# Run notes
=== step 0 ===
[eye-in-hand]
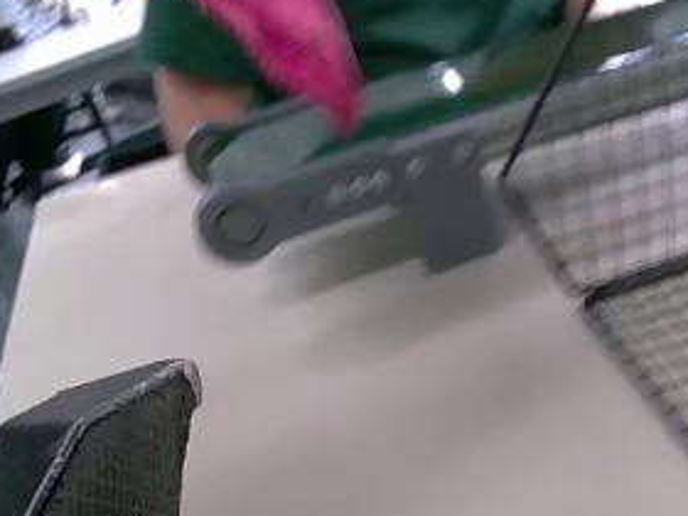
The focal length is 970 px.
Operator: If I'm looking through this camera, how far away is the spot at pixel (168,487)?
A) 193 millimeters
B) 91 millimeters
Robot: B)
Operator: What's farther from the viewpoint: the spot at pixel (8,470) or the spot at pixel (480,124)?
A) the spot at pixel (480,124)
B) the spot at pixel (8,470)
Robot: A)
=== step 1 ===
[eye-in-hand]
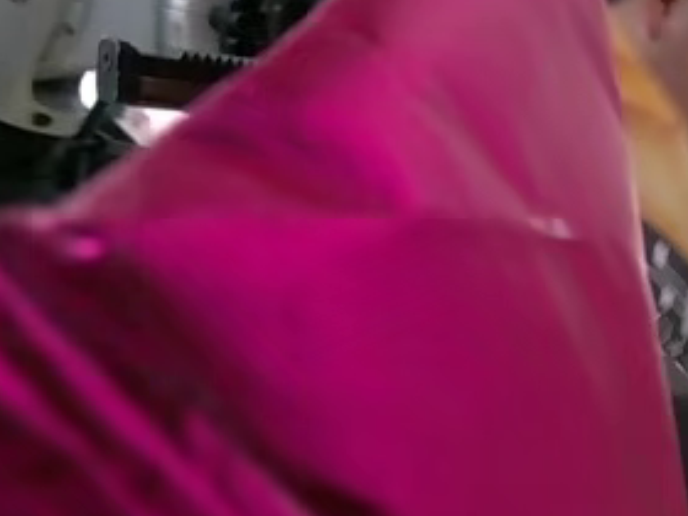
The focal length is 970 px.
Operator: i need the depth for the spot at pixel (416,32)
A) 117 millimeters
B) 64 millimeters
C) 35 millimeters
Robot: B)
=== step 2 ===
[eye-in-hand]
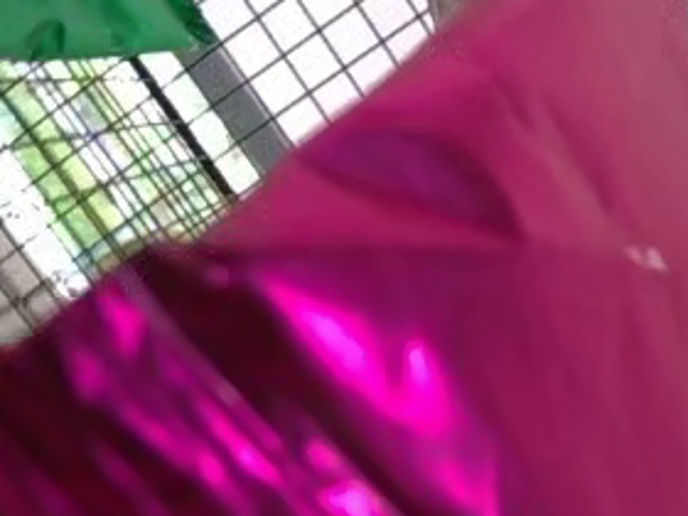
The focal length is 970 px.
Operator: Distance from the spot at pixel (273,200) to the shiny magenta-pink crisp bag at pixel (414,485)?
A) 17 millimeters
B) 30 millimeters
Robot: A)
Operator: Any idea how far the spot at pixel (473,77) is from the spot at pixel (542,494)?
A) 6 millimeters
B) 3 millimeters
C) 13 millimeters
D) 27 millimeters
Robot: D)
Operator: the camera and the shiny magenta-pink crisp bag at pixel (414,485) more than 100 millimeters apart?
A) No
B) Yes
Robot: A)
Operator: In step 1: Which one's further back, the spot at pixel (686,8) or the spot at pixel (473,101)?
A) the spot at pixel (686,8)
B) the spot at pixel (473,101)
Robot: A)
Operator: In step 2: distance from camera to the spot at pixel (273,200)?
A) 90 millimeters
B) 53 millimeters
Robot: B)
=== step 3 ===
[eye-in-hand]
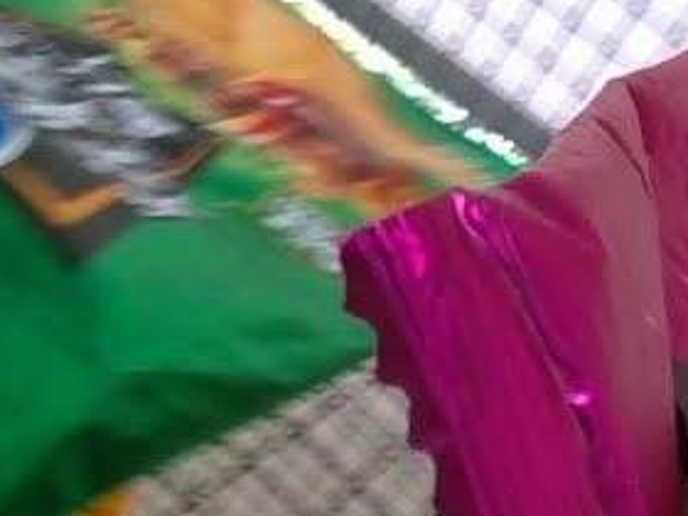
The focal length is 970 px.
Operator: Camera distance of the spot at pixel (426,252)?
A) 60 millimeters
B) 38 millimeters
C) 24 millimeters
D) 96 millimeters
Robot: A)
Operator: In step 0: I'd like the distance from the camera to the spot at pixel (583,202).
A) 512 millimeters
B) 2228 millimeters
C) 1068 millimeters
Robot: A)
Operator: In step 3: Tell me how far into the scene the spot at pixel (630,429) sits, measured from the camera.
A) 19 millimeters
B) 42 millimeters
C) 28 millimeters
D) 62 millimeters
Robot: D)
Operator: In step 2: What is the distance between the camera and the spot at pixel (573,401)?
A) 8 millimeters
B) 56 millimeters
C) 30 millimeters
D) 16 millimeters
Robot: B)
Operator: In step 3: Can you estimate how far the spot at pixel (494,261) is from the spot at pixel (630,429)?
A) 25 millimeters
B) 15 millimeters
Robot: B)
